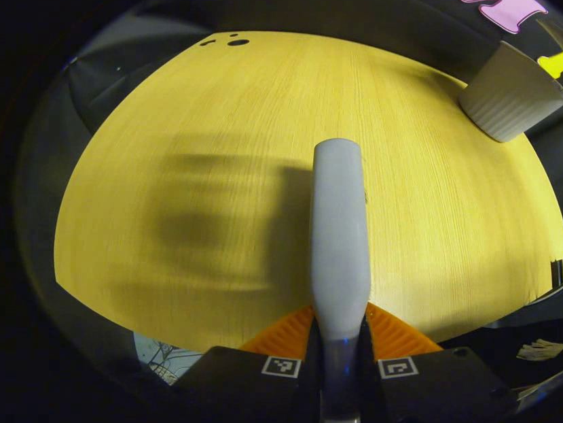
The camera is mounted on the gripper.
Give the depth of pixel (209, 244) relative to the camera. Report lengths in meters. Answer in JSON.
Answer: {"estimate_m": 0.193}
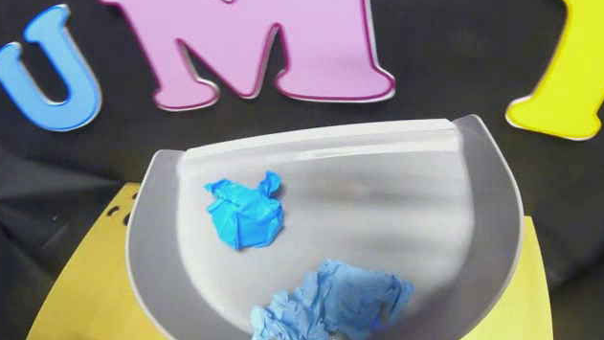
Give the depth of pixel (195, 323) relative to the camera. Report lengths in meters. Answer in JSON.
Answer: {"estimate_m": 0.122}
